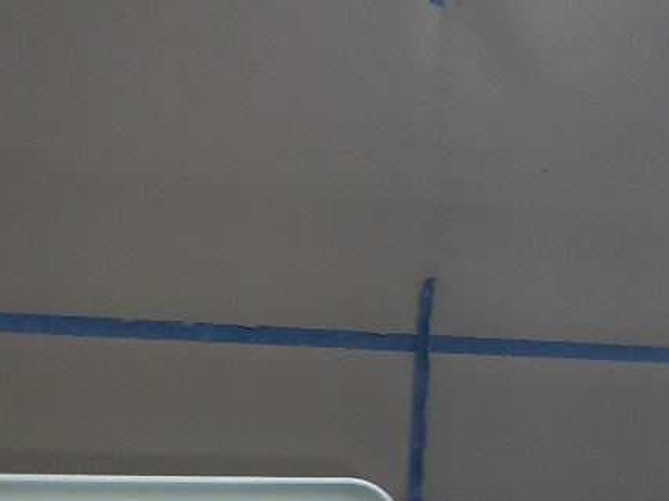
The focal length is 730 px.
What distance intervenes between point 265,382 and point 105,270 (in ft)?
0.34

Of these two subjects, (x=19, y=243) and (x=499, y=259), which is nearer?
(x=19, y=243)

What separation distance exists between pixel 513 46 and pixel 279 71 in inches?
5.97

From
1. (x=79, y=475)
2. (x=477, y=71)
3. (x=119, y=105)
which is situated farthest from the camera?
(x=477, y=71)

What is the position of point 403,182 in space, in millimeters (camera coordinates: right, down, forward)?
(40, -40, 426)

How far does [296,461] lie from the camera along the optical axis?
0.39 meters

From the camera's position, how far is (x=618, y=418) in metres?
0.44

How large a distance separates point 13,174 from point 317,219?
0.16 m

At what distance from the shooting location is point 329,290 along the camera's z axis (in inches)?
15.96

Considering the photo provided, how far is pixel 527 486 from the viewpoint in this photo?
0.42 m

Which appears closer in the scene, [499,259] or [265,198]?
[265,198]

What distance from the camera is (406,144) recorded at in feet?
1.41

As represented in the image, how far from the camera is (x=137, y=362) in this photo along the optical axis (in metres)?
0.37

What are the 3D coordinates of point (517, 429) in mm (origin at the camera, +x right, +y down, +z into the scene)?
(106, 104, 425)

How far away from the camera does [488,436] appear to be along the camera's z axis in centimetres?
41.9

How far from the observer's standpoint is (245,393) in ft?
1.26

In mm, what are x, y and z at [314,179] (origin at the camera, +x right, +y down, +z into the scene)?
(-12, -40, 412)

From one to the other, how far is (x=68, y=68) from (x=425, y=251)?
0.725ft

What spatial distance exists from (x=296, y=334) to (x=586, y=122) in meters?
0.23

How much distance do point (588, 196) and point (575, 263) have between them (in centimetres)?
4.4

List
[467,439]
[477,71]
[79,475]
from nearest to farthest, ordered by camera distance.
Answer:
[79,475]
[467,439]
[477,71]

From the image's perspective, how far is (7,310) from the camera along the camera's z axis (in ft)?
1.18

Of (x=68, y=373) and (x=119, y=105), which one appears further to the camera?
(x=119, y=105)
